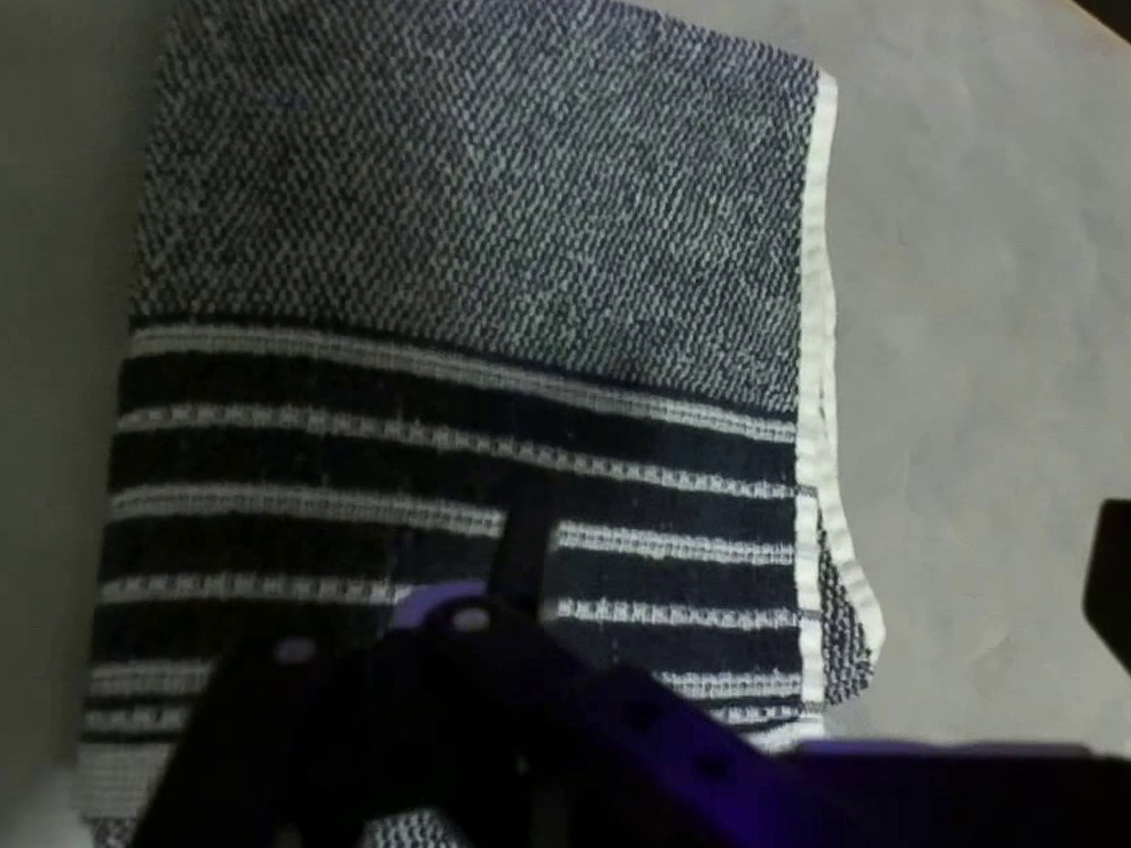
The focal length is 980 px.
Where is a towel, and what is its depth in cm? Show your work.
Position in the image: (481, 295)
Endpoints: (120, 388), (835, 455)
Apparent size = sqrt((835 - 120)**2 + (455 - 388)**2) = 718 px
Physical size ~ 21.1 cm
Distance = focal length * physical size / apparent size = 980 * 21.1 / 718 = 28.8 cm
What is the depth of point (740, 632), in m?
0.292
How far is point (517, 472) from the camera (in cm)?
26.5
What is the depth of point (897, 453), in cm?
37.3
